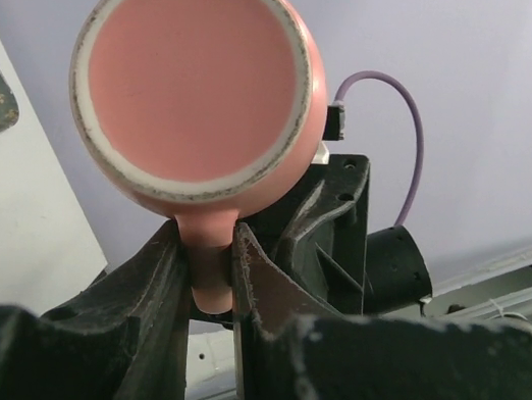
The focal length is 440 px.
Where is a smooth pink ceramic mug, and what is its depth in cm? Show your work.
Pixel: (199, 88)
Edges: (117, 186), (315, 46)
Size in the image = √((315 - 117)² + (186 - 46)²) = 242 px
Actual size ≈ 5.6 cm
Depth = focal length · actual size / size in the image = 440 · 5.6 / 242 = 10.2 cm
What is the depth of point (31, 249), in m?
0.586
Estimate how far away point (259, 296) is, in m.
0.083
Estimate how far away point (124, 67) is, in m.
0.101
